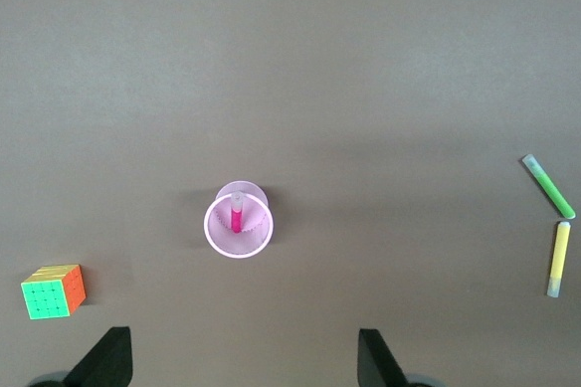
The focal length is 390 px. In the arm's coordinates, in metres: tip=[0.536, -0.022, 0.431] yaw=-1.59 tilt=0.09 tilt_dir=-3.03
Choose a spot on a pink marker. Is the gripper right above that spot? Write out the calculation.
Pink marker: at (237, 197)
Where the gripper would land: (258, 206)
Gap right in the image ≈ -0.026 m
Gap up in the image ≈ 0.013 m
Image right, in the arm's axes = (cos(yaw), sin(yaw)) = (cos(-1.59), sin(-1.59)) = (-0.019, -1.000)
Image up, in the arm's axes = (-sin(yaw), cos(yaw)) = (1.000, -0.019)
Move = gap right * image right + gap up * image up = -0.026 * (-0.019, -1.000) + 0.013 * (1.000, -0.019) = (0.013, 0.026) m
Target = tip + move = (0.536, -0.022) + (0.013, 0.026) = (0.549, 0.004) m
Length of the move = sqrt(0.013^2 + 0.026^2) = 0.029 m
Lined up (within 0.02 m)? 0.029 >= 0.02, so no
